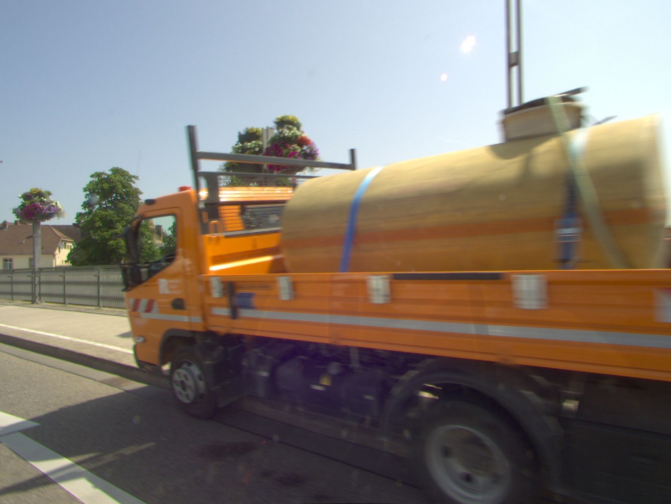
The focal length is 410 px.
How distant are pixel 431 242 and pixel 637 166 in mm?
1122

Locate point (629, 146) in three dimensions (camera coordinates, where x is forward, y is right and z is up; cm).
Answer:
(211, 153, 53)

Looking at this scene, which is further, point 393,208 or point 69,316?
point 69,316

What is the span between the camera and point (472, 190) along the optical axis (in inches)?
98.2

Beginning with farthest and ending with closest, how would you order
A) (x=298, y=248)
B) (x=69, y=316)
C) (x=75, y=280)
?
(x=75, y=280), (x=69, y=316), (x=298, y=248)

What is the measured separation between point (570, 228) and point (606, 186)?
28cm

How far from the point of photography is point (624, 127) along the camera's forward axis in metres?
2.29

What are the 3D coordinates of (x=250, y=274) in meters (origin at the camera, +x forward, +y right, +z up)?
(3.71, -0.76, -0.19)

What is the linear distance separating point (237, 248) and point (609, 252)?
8.92ft

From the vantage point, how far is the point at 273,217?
13.0ft

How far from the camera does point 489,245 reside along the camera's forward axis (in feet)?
7.90

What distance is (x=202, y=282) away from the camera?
335cm

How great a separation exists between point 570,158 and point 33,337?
9236 millimetres

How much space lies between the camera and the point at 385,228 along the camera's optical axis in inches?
109

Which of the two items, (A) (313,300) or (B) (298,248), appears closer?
(A) (313,300)

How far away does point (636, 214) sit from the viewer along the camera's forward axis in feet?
6.49

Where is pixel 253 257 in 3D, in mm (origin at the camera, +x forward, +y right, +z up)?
(3771, -743, -52)

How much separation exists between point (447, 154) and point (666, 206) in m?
1.37

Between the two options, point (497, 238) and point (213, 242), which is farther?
point (213, 242)

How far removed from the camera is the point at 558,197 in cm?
220

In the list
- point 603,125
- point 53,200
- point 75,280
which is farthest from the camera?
point 53,200

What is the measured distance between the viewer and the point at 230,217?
12.8 ft

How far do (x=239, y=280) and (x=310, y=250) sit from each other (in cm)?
80
